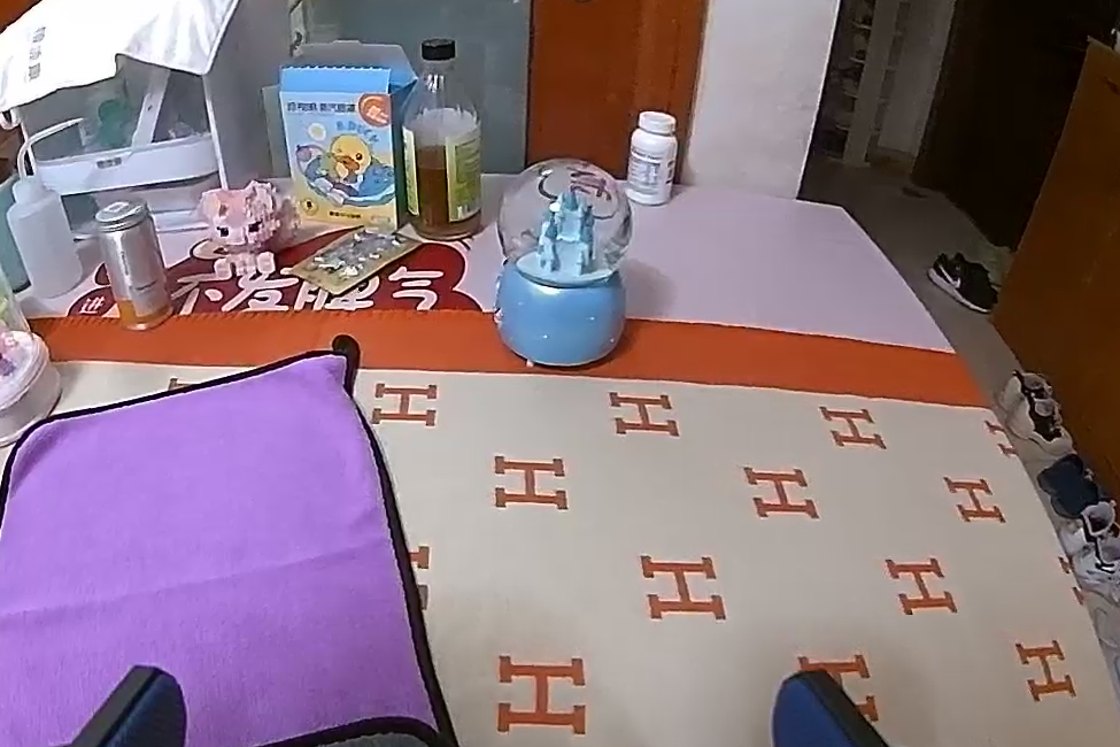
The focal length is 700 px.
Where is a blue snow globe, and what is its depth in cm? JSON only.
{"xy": [563, 229], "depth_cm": 48.6}
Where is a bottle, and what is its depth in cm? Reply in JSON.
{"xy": [441, 115], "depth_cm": 59.3}
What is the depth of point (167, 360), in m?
0.552
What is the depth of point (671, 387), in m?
0.530
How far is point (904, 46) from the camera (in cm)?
230.8
